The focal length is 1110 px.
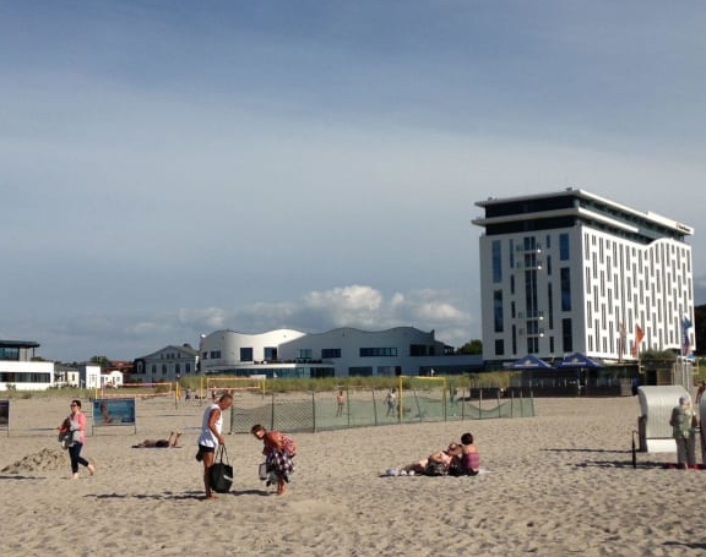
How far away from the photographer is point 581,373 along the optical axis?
71.4 meters

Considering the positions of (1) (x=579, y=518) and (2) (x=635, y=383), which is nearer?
(1) (x=579, y=518)

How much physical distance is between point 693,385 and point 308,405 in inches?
1511

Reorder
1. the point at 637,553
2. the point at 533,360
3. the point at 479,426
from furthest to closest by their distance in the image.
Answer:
the point at 533,360
the point at 479,426
the point at 637,553

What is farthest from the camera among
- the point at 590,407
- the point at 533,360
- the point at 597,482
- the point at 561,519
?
the point at 533,360

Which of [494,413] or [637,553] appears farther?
[494,413]

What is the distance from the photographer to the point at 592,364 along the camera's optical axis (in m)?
59.5

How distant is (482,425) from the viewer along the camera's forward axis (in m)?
36.1

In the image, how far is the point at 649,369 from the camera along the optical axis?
229 feet

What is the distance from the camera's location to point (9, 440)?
32.6 m

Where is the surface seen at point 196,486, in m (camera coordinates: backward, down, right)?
(-18.04, 3.40, -2.55)

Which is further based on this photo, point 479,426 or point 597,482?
point 479,426

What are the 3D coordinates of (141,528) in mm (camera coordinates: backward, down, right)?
(-13384, 3038, -2568)

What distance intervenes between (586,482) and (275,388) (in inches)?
2117

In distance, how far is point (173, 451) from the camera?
26.5 m

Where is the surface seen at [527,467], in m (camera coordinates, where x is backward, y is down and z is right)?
(-20.68, 3.46, 3.18)

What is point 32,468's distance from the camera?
21.4 meters

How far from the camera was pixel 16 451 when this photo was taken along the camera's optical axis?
27.9m

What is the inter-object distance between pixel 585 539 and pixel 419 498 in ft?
14.2

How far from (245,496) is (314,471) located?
177 inches

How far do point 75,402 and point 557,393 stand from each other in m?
51.2

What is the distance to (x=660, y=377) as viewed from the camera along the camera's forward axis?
2570 inches

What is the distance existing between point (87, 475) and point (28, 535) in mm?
7670
